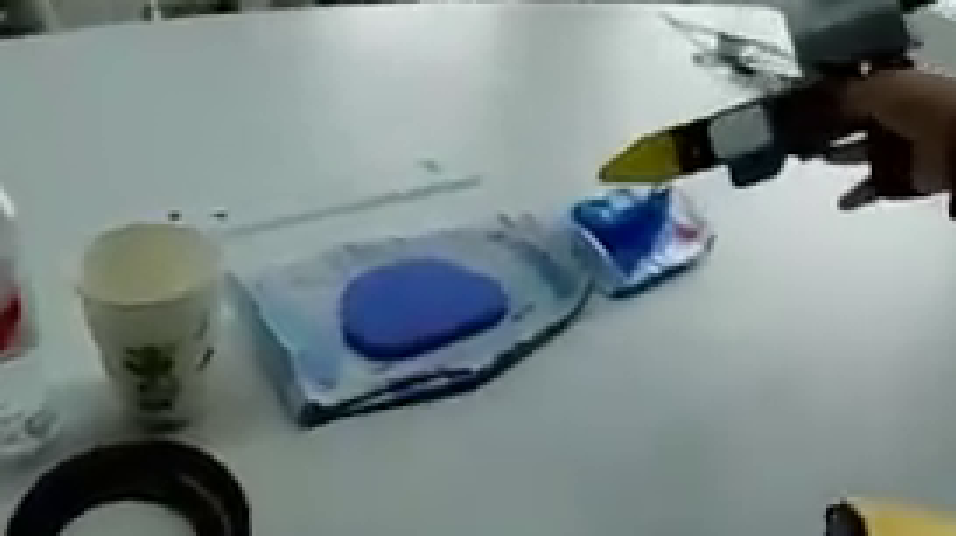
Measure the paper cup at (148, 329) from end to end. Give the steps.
Physical size ≈ 9.7 cm
Opposite edges: (148, 225), (148, 425)
Size in pixels = 425 - 225 = 200 px
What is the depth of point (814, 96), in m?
0.315
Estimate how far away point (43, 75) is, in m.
0.775
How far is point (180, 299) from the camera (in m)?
0.306
